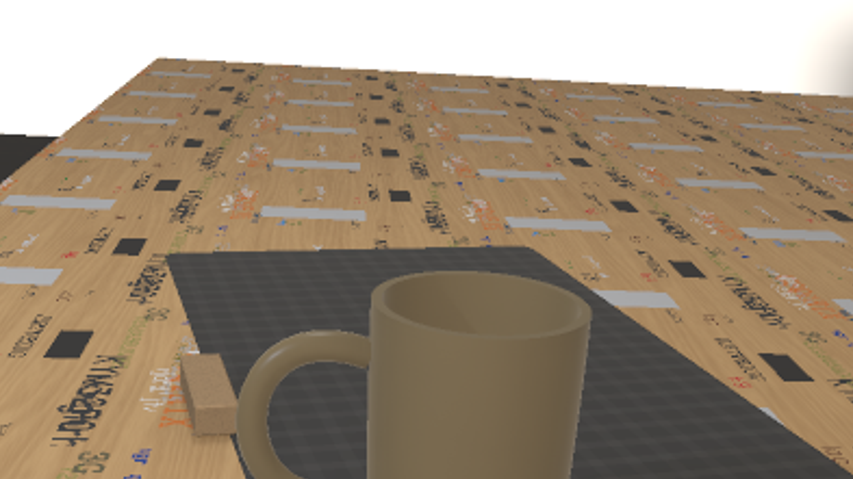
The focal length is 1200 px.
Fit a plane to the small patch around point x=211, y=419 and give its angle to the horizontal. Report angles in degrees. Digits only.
89

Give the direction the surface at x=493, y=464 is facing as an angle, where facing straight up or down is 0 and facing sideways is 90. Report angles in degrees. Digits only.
88

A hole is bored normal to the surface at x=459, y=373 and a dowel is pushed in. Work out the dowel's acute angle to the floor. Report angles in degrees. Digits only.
1

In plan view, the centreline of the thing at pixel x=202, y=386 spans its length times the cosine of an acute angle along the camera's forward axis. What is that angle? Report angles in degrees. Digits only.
18

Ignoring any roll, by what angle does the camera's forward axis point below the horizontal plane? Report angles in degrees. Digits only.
15

